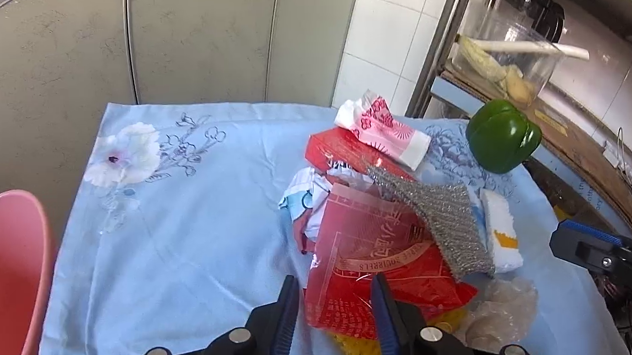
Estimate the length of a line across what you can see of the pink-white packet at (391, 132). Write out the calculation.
Physical span ≈ 8.9 cm
Endpoints: (345, 101), (424, 154)
Span in pixels = √((424 - 345)² + (154 - 101)²) = 95 px
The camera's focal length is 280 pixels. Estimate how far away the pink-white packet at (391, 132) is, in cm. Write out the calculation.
Distance from the camera = focal length · physical span / span in pixels = 280 · 8.9 / 95 = 26.2 cm
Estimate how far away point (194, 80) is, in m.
0.564
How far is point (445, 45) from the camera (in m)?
0.420
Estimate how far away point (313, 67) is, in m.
0.904
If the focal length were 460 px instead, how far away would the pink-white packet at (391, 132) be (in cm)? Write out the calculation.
Distance from the camera = focal length · physical span / span in pixels = 460 · 8.9 / 95 = 43.1 cm
